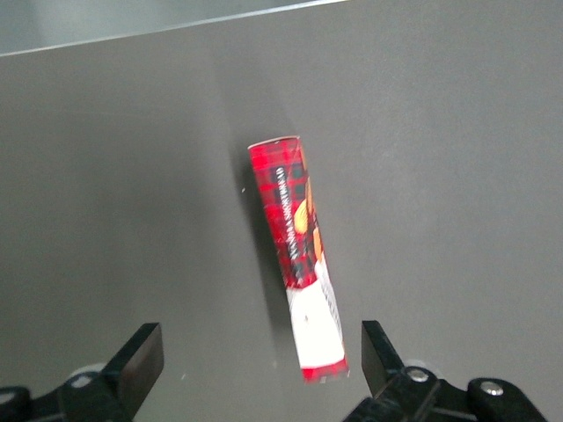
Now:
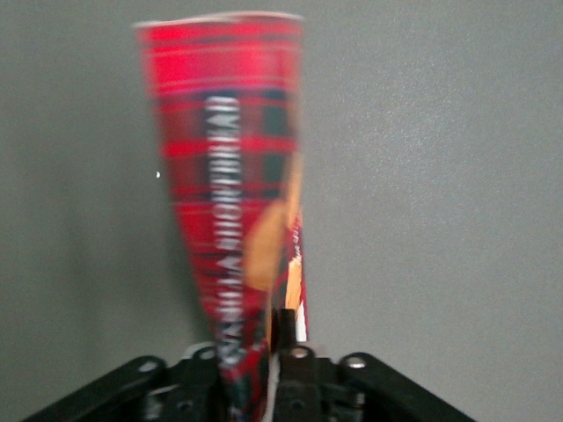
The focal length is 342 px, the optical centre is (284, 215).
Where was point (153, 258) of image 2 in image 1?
[241, 234]
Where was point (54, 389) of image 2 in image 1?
[188, 309]
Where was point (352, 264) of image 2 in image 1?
[348, 233]
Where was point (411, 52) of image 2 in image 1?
[374, 120]
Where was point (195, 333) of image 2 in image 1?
[264, 274]
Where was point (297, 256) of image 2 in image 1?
[316, 227]
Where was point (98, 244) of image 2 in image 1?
[212, 228]
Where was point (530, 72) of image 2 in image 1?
[438, 127]
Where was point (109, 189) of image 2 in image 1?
[217, 198]
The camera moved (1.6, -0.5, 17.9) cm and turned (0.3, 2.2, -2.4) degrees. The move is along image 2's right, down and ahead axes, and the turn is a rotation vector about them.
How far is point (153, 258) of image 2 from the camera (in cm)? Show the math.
In image 1: (241, 234)
Lens distortion: small
Without the rotation = (241, 234) rotated by (-0.3, -2.2, 2.4) degrees = (227, 234)
Disparity in x = 227 - 153 = 74 px
Pixels from centre = 227 - 284 = -57 px
Depth = (focal length · move right - pixels from centre · move ahead) / disparity = (342 · 1.6 - (-57) · 17.9) / 74 = (547.2 - (-1020.3)) / 74 = 1567.5 / 74 = 21.2 cm
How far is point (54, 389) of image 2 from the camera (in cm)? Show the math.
In image 1: (188, 309)
Lens distortion: small
Without the rotation = (188, 309) rotated by (-0.3, -2.2, 2.4) degrees = (170, 308)
Disparity in x = 170 - 54 = 116 px
Pixels from centre = 170 - 284 = -114 px
Depth = (focal length · move right - pixels from centre · move ahead) / disparity = (342 · 1.6 - (-114) · 17.9) / 116 = (547.2 - (-2040.6)) / 116 = 2587.8 / 116 = 22.3 cm
